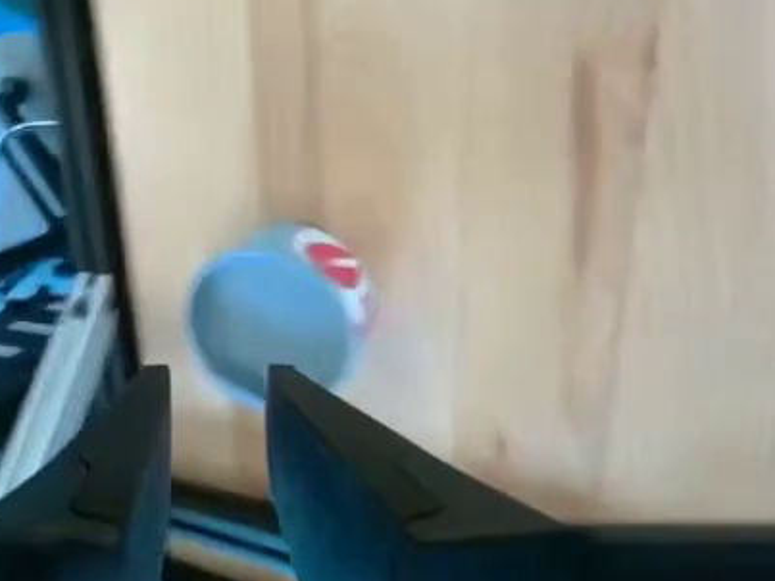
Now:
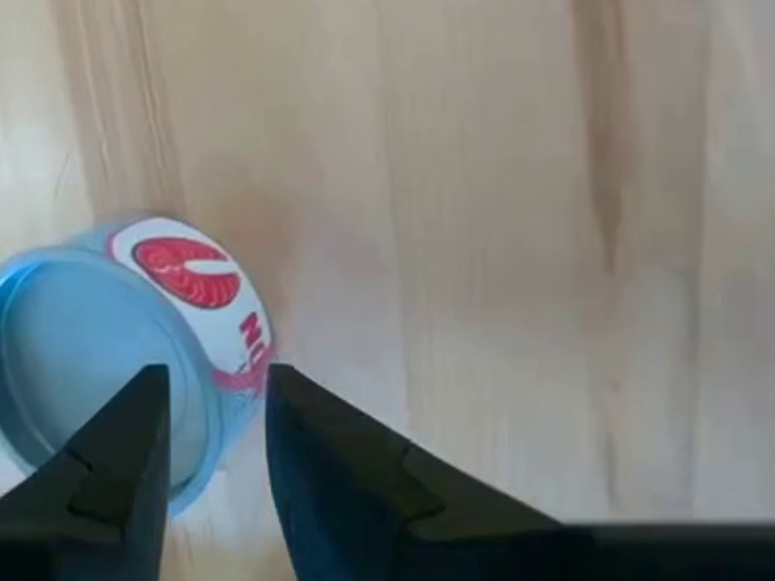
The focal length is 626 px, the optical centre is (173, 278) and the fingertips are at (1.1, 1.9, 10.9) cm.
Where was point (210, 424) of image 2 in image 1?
[347, 352]
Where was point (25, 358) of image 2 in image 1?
[220, 308]
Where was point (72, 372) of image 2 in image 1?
[253, 317]
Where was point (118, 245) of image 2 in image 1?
[296, 245]
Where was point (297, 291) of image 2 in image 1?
[394, 278]
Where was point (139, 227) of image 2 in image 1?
[304, 234]
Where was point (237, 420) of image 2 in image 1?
[358, 351]
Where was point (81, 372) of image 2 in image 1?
[258, 319]
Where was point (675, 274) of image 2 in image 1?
[613, 288]
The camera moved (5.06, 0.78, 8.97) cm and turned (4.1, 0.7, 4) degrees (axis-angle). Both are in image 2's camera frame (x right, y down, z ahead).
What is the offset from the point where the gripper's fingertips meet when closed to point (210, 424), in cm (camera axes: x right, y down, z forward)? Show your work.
Same point in image 1: (347, 352)
Lens distortion: small
Corrected for the turn = (347, 352) rotated by (-4.1, -0.7, -4) degrees = (347, 385)
Shift in x = 347 − 210 = 137 px
Pixels from centre = 347 − 173 = 174 px
Depth = (focal length × move right − pixels from centre × move ahead) / shift = (626 × 5.06 − 174 × 8.97) / 137 = (3167.56 − 1560.78) / 137 = 1606.78 / 137 = 11.7 cm
Right of the camera = (x − centre x) × depth / focal length = (210 − 173) × 11.7 / 626 = 0.7 cm
Down from the camera = (y − centre y) × depth / focal length = (424 − 278) × 11.7 / 626 = 2.7 cm
From the fingertips = (right, down, depth) − fingertips = (0.7, 2.7, 11.7) − (1.1, 1.9, 10.9) = (-0.4, 0.8, 0.8) cm
Between the fingers? maybe
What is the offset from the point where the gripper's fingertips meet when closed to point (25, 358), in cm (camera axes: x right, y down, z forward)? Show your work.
Same point in image 1: (220, 308)
Lens distortion: small
Corrected for the turn = (220, 308) rotated by (-4.1, -0.7, -4) degrees = (216, 350)
Shift in x = 216 − 25 = 191 px
Pixels from centre = 216 − 173 = 43 px
Depth = (focal length × move right − pixels from centre × move ahead) / shift = (626 × 5.06 − 43 × 8.97) / 191 = (3167.56 − 385.71) / 191 = 2781.85 / 191 = 14.6 cm
Right of the camera = (x − centre x) × depth / focal length = (25 − 173) × 14.6 / 626 = -3.5 cm
Down from the camera = (y − centre y) × depth / focal length = (358 − 278) × 14.6 / 626 = 1.9 cm
From the fingertips = (right, down, depth) − fingertips = (-3.5, 1.9, 14.6) − (1.1, 1.9, 10.9) = (-4.6, 0.0, 3.7) cm
Between the fingers? no
